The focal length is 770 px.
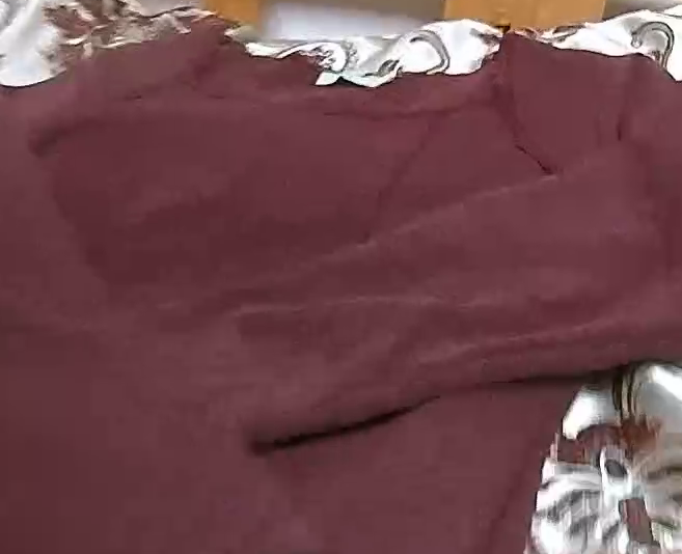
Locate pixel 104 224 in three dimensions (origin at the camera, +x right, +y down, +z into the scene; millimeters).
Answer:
(-114, -28, 362)

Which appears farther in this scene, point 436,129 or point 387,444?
point 436,129

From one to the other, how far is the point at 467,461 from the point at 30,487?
0.14 metres

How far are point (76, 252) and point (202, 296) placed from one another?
69 mm

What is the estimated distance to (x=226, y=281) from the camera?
12.79 inches

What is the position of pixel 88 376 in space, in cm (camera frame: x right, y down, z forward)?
(-9.1, 3.3, 26.6)

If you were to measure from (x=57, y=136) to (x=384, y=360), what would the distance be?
0.819 ft

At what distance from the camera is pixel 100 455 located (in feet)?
0.76

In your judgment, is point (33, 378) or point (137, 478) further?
point (33, 378)

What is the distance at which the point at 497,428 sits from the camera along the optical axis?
9.60 inches

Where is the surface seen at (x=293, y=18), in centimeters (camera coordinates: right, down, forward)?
(-4.0, -21.5, 61.1)

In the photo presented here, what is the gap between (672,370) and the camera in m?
0.26

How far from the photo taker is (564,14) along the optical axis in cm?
55.2

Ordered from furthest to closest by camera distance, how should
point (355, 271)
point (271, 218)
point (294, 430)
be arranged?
point (271, 218), point (355, 271), point (294, 430)

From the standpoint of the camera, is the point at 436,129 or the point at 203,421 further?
the point at 436,129

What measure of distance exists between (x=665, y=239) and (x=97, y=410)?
0.761ft

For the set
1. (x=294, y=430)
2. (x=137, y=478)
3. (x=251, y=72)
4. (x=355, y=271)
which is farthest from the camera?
(x=251, y=72)

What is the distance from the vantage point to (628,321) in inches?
10.61

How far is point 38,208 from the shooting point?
34.4 cm

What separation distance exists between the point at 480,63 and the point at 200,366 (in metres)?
0.32

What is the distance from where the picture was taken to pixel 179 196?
1.227 feet

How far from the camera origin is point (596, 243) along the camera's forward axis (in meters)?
0.31

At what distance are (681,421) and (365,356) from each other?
11.4 centimetres
